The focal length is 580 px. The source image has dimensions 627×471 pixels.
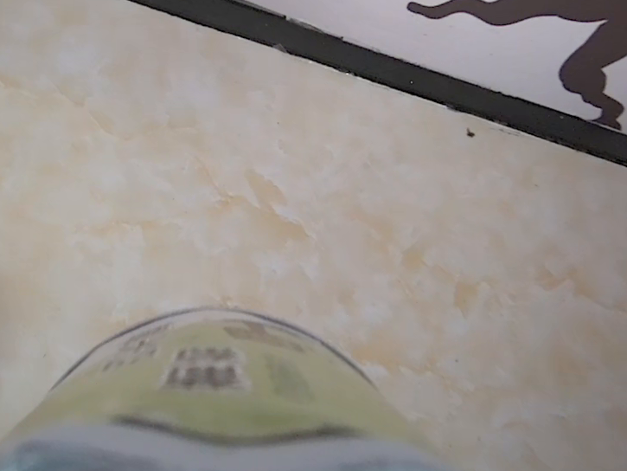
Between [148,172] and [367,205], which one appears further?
[367,205]

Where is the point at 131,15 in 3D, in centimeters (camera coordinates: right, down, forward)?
(-11.4, -12.8, 33.7)

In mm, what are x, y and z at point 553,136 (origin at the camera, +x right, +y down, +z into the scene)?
(167, -70, 457)

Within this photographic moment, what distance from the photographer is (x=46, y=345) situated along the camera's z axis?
27.7cm

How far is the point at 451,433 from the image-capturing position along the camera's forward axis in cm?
35.4

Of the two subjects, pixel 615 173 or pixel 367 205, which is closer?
pixel 367 205

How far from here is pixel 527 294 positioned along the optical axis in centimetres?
39.6

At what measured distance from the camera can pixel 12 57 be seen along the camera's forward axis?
303 millimetres

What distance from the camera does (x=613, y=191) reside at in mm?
445

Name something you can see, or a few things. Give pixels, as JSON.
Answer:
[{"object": "yellow-green-labelled can", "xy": [232, 395]}]

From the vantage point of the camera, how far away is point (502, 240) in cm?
40.0

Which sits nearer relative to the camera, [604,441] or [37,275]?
[37,275]

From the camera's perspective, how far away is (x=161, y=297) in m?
0.306

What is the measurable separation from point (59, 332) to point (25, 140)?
0.100 metres

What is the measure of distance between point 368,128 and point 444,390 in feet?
0.503

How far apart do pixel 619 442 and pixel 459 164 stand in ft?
0.586

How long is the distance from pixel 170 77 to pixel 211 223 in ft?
0.290

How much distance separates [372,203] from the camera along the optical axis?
1.214ft
